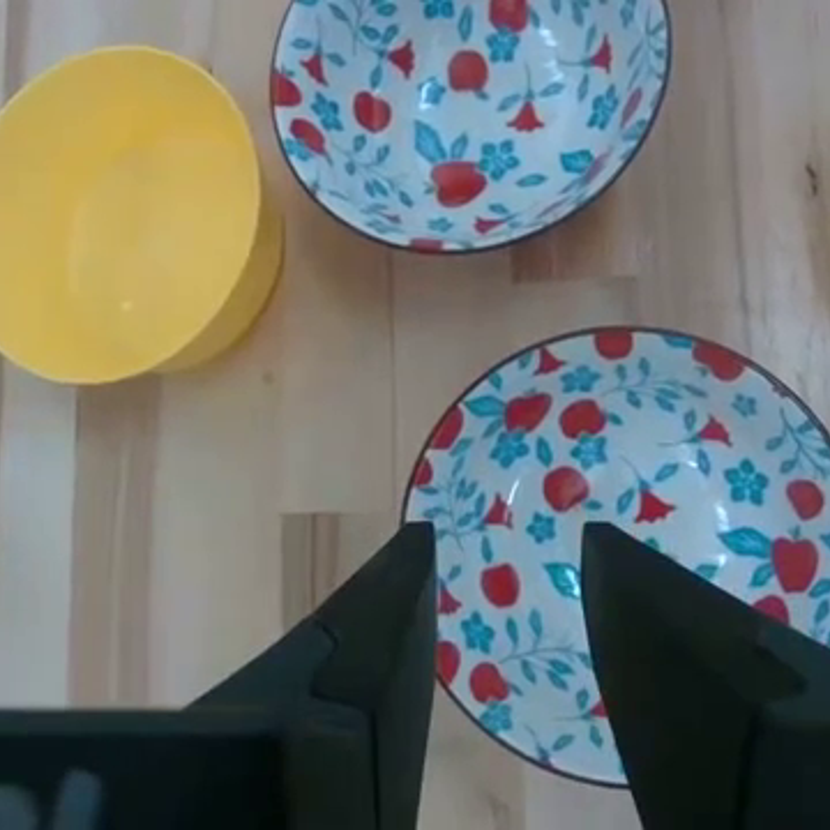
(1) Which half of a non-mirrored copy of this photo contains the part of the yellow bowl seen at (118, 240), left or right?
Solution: left
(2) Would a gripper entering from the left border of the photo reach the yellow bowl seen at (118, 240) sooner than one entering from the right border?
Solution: yes
